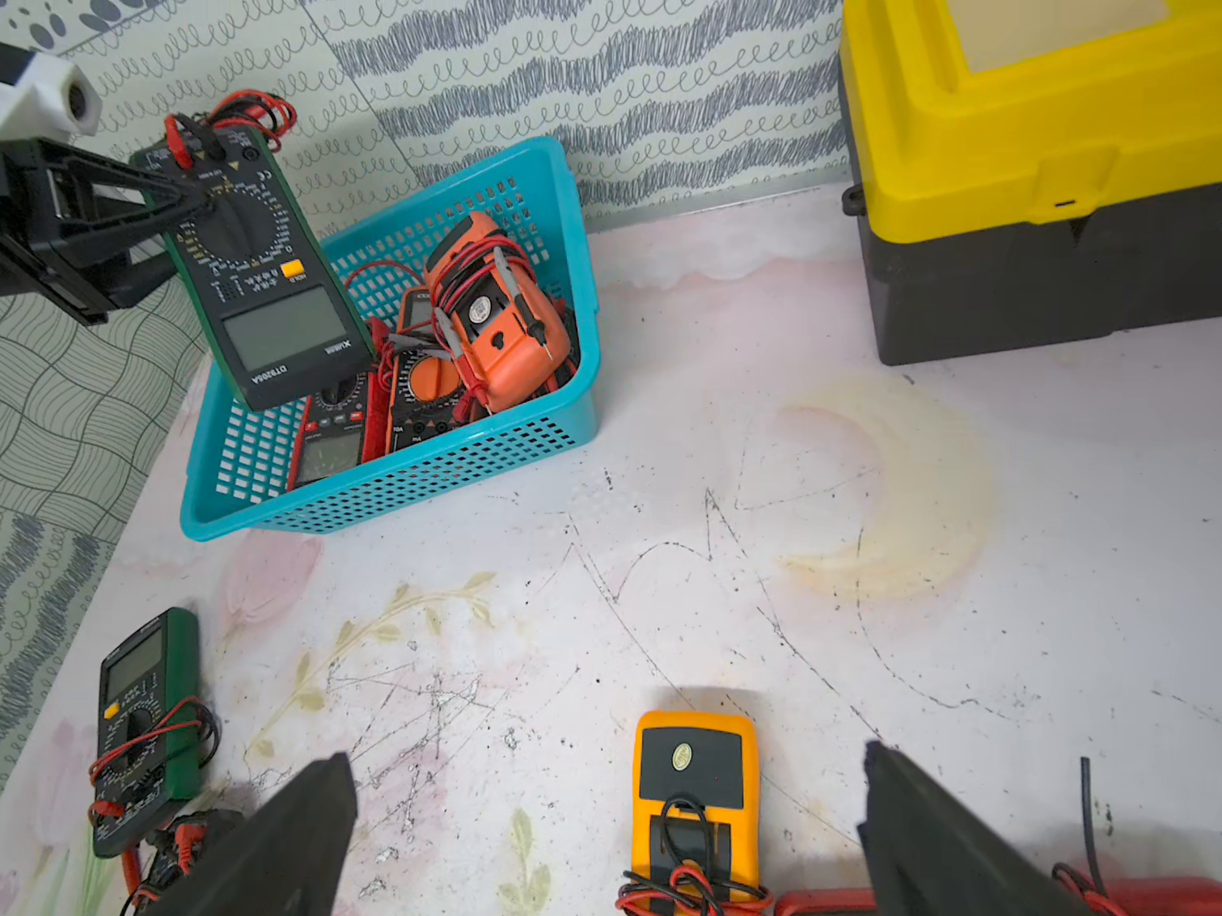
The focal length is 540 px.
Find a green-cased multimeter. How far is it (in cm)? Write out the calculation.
Position in the image: (289, 338)
Edges: (201, 150), (314, 391)
Size in the image = sqrt((314 - 201)**2 + (391 - 150)**2) = 266 px
Real size ~ 16.2 cm
Distance from the camera = focal length * real size / size in the image = 540 * 16.2 / 266 = 32.9 cm
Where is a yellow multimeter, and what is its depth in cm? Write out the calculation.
Position in the image: (699, 759)
Edges: (632, 840), (757, 840)
Size in the image = 757 - 632 = 125 px
Real size ~ 6.4 cm
Distance from the camera = focal length * real size / size in the image = 540 * 6.4 / 125 = 27.6 cm
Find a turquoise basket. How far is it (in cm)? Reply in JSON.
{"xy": [521, 187], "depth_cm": 47.9}
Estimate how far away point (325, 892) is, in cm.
9.1
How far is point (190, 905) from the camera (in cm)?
6.3
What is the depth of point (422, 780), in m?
0.38
